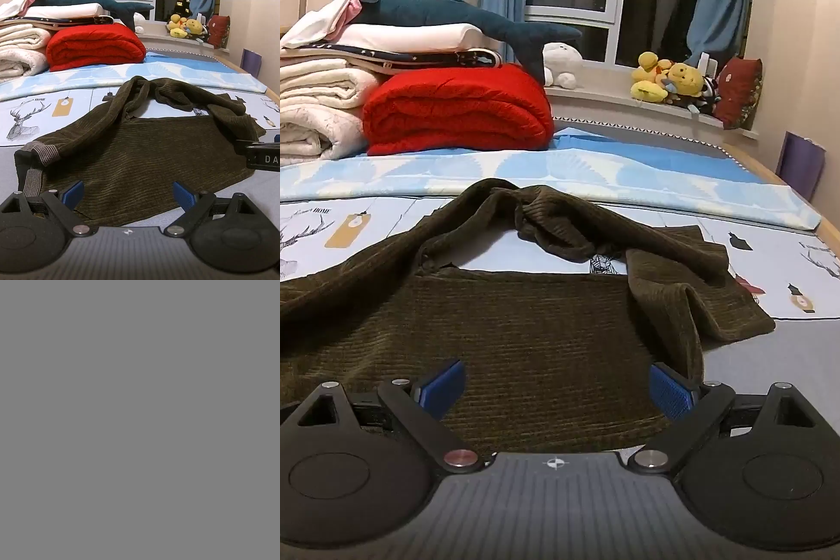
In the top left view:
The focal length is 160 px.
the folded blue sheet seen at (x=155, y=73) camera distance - 76.9 cm
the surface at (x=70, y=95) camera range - 56.1 cm
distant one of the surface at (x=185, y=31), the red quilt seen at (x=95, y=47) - the surface at (x=185, y=31)
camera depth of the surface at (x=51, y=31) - 70.1 cm
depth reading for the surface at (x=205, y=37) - 130.2 cm
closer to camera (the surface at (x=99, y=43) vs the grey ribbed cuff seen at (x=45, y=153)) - the grey ribbed cuff seen at (x=45, y=153)
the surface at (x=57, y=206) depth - 7.3 cm
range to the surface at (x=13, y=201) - 6.9 cm
